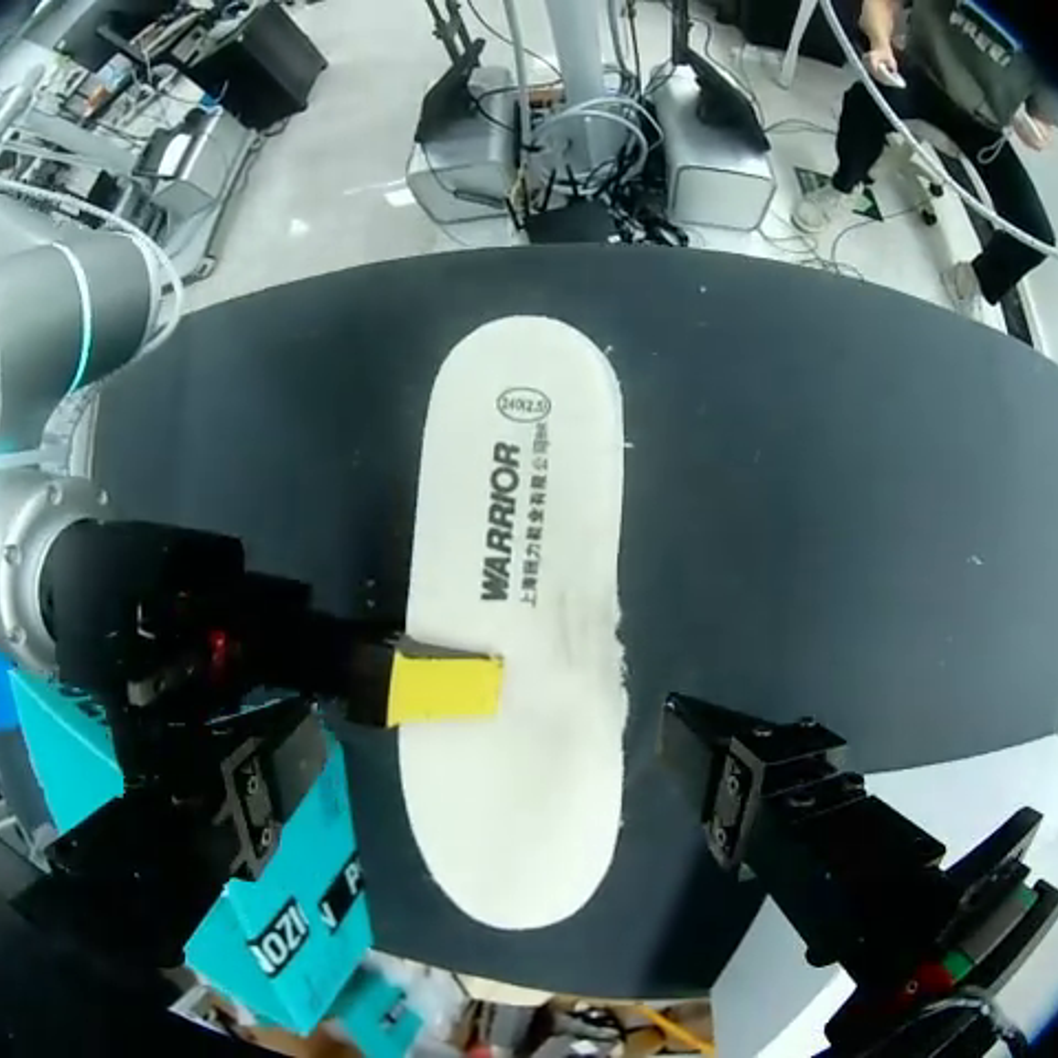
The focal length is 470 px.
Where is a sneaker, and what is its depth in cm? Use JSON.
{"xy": [807, 219], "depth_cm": 78.4}
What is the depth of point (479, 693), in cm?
14.7
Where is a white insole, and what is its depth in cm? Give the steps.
Pixel: (512, 794)
Opposite edges: (408, 619), (615, 627)
Size in pixels = √((615 − 408)² + (627 − 619)²) = 207 px
Physical size ≈ 6.9 cm
Distance = focal length × physical size ÷ size in pixels = 470 × 6.9 ÷ 207 = 15.7 cm
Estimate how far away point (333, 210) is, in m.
1.12
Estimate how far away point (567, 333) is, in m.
0.14
